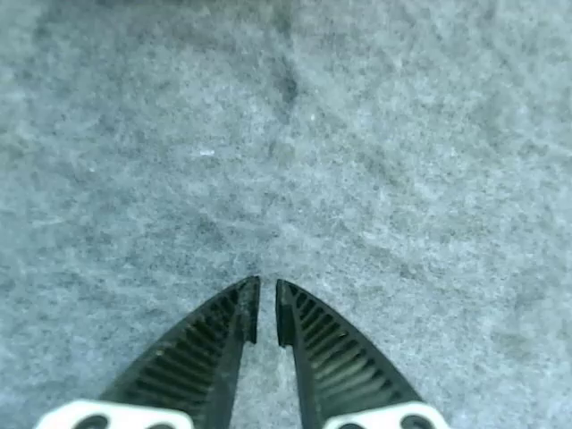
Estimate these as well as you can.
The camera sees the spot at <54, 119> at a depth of 0.13 m.
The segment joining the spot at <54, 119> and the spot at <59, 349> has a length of 0.07 m.
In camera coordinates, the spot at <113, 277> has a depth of 0.13 m.
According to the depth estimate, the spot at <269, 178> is 0.14 m from the camera.
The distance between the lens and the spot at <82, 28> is 0.14 m.
